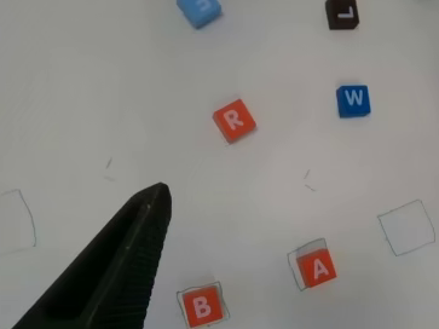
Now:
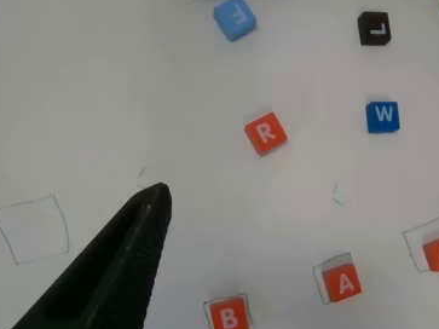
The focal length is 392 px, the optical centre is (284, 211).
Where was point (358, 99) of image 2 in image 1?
[328, 84]
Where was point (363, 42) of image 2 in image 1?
[331, 27]
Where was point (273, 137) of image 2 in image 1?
[242, 124]
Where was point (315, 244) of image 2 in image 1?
[288, 231]
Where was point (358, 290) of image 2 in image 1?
[333, 275]
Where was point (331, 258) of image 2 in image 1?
[306, 244]
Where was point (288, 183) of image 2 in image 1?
[259, 170]
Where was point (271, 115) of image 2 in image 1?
[239, 102]
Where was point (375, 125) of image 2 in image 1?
[345, 109]
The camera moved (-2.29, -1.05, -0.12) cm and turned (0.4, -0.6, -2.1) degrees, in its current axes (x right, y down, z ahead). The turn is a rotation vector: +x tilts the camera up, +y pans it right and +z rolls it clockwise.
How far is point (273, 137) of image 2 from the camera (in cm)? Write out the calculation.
Match in image 1: (242, 124)
Lens distortion: small
With the camera's turn undone = (242, 124) rotated by (-0.4, 0.6, 2.1) degrees = (249, 126)
Shift in x = 249 − 273 = -24 px
Pixels from centre = 249 − 284 = -35 px
Depth = (focal length × move right − pixels from centre × move ahead) / shift = (392 × (-2.29) − (-35) × (-0.12)) / (-24) = (-897.68 − 4.2) / (-24) = -901.88 / (-24) = 37.6 cm
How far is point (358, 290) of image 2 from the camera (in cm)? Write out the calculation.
Match in image 1: (333, 275)
Lens distortion: small
With the camera's turn undone = (333, 275) rotated by (-0.4, 0.6, 2.1) degrees = (335, 280)
Shift in x = 335 − 358 = -23 px
Pixels from centre = 335 − 284 = 51 px
Depth = (focal length × move right − pixels from centre × move ahead) / shift = (392 × (-2.29) − 51 × (-0.12)) / (-23) = (-897.68 − (-6.12)) / (-23) = -891.56 / (-23) = 38.8 cm
